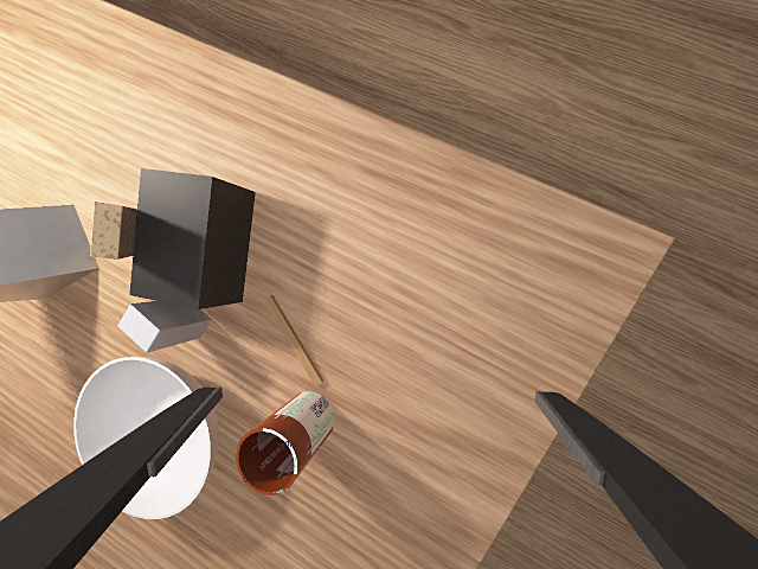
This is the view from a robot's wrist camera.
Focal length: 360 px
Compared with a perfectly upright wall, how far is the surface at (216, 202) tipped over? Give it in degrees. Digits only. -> 1
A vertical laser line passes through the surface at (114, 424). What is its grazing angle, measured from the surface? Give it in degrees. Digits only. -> 41
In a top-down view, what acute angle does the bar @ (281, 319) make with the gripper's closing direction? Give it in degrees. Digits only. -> 57
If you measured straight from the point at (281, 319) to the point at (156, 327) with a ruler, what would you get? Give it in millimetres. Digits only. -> 116
